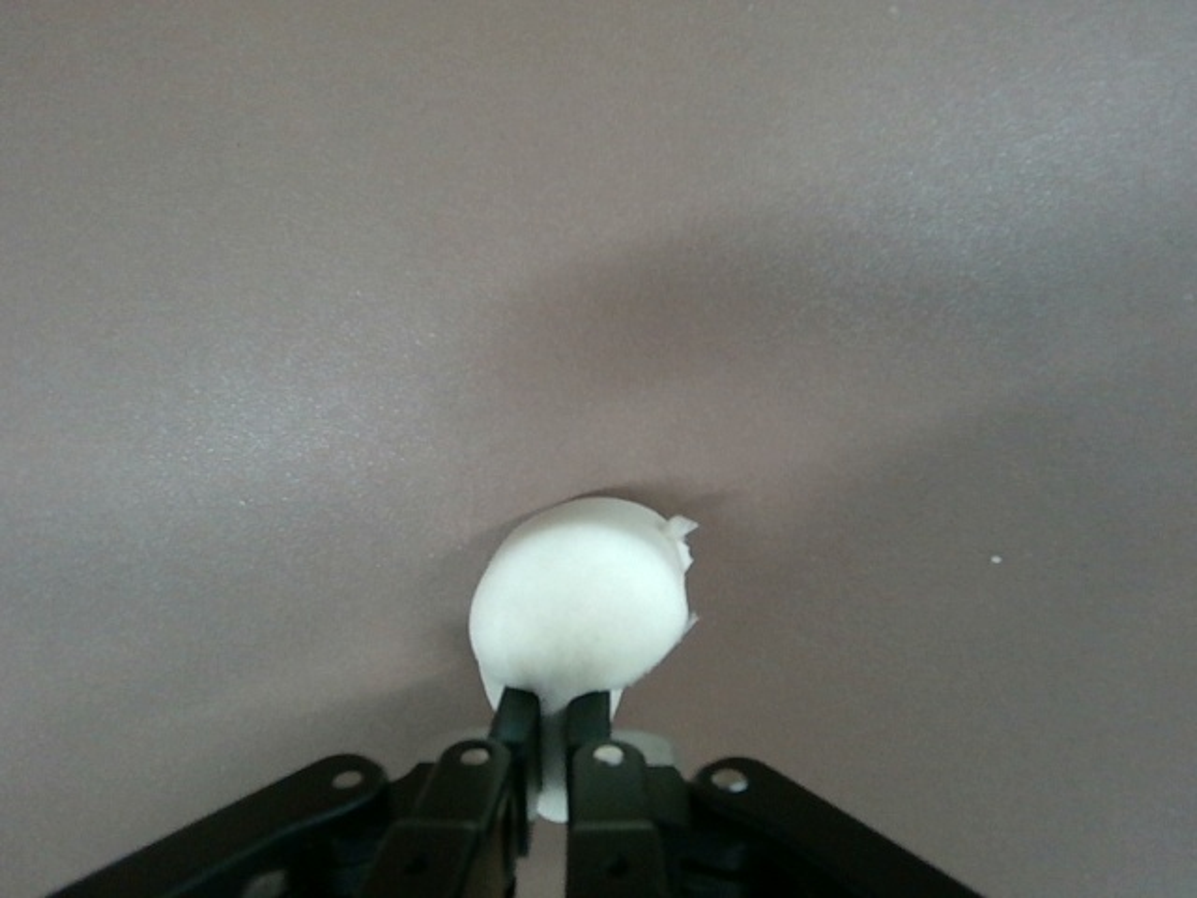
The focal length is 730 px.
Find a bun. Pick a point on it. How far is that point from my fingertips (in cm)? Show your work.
Where the fingertips would meet: pixel (558, 731), depth ≈ 16.4 cm
Bun: pixel (575, 603), depth ≈ 14.5 cm
Ahead = object depth − fingertip depth = 14.5 − 16.4 = -1.9 cm
Right of the fingertips ≈ 0.4 cm
Down from the fingertips ≈ -3.3 cm
Total distance = √(ahead² + right² + down²) = √((-1.9)² + 0.4² + (-3.3)²) = 3.8 cm
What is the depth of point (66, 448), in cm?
16.7
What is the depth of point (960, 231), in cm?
16.0
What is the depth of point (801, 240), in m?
0.161
